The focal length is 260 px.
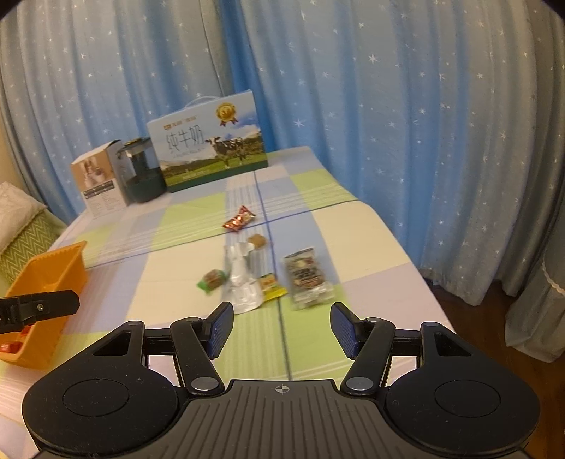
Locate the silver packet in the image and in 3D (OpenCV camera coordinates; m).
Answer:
(242, 282), at (-0.048, 0.047, 0.317)

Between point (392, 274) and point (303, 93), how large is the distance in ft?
2.120

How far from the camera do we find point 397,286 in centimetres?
28.4

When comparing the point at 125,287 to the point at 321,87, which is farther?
the point at 321,87

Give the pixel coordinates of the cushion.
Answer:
(21, 233)

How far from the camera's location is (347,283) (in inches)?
12.06

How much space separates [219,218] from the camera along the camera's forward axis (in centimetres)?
48.5

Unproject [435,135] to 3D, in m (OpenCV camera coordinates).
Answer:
(0.527, -0.372, 0.743)

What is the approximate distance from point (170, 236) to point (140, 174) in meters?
0.296

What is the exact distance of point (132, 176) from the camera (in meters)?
0.647

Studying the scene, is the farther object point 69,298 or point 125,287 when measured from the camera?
point 125,287

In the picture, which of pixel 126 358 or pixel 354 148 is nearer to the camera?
pixel 126 358

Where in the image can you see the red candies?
[9, 347]

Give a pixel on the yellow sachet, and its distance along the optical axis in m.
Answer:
[272,287], 0.309 m

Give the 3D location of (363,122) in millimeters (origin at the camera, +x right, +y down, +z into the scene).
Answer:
(254, -378, 732)

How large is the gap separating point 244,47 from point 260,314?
799 millimetres

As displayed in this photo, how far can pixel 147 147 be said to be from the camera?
1.954 ft

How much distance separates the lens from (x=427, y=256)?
3.567 feet

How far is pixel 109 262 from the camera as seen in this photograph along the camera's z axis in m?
0.439

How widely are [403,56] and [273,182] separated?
562mm

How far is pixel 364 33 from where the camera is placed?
549 millimetres
